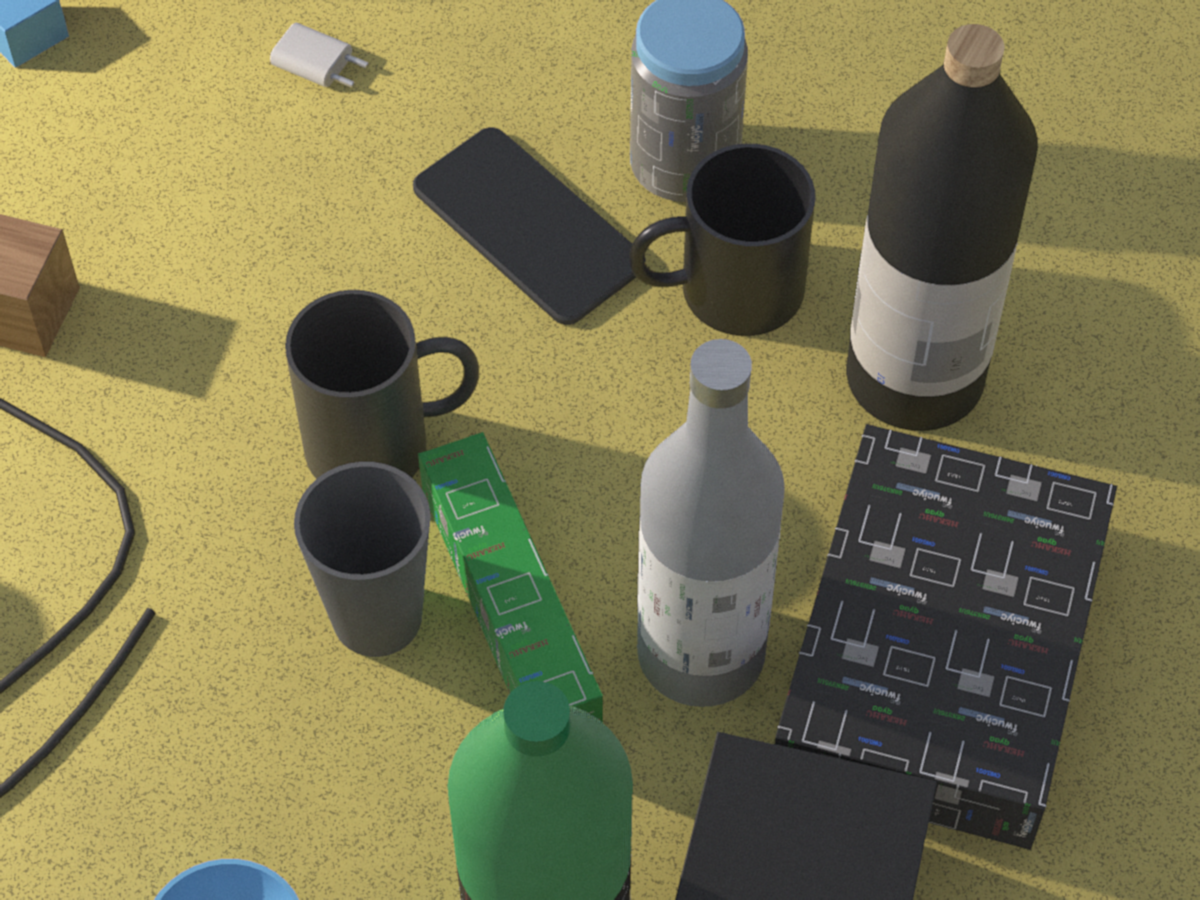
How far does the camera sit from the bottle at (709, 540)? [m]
about 1.35 metres

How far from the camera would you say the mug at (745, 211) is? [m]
about 1.66 metres

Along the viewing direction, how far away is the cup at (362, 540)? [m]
about 1.52 metres

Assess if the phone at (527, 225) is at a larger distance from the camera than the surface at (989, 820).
yep

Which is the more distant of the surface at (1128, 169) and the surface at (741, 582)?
the surface at (1128, 169)

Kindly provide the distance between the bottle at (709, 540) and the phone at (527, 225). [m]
about 0.40 metres

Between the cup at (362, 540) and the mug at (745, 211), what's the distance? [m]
about 0.34 metres

